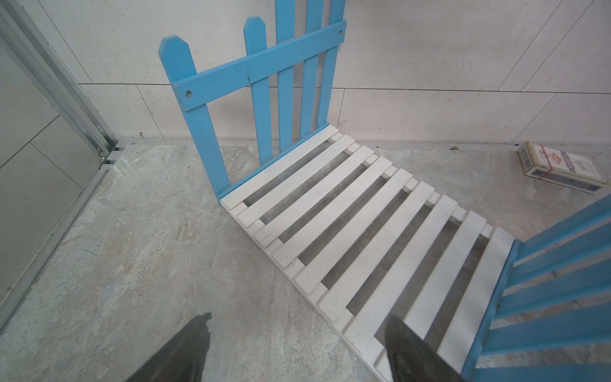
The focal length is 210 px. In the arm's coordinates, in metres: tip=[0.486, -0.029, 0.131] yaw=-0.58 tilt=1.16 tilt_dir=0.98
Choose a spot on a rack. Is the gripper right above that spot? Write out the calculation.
Rack: pixel (356, 223)
Where the gripper would land: (295, 351)
Gap right in the picture ≈ 0.072 m
Gap up in the picture ≈ 0.116 m
Picture right, in the arm's axes = (cos(yaw), sin(yaw)) = (cos(-0.58), sin(-0.58)) = (0.836, -0.548)
Picture up, in the arm's axes = (-sin(yaw), cos(yaw)) = (0.548, 0.836)
Move = gap right × picture right + gap up × picture up = 0.072 × (0.836, -0.548) + 0.116 × (0.548, 0.836) = (0.124, 0.058) m
Goal = tip + move = (0.486, -0.029) + (0.124, 0.058) = (0.610, 0.029) m
Distance to move = √(0.124² + 0.058²) = 0.137 m
Lined up (within 0.02 m)? 0.137 ≥ 0.02, so no
